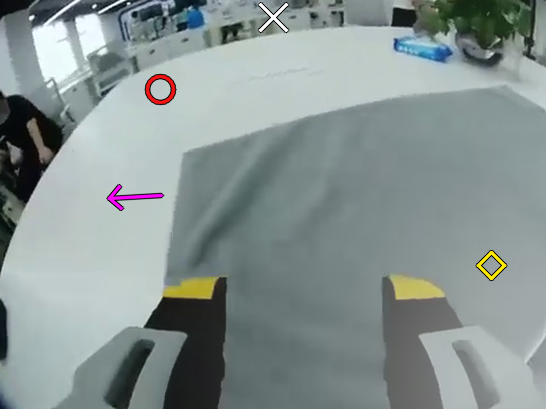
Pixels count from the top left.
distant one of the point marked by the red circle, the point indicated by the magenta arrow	the point marked by the red circle
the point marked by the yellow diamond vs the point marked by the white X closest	the point marked by the yellow diamond
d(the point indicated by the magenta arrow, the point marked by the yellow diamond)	42.5 cm
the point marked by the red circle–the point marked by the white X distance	228.2 cm
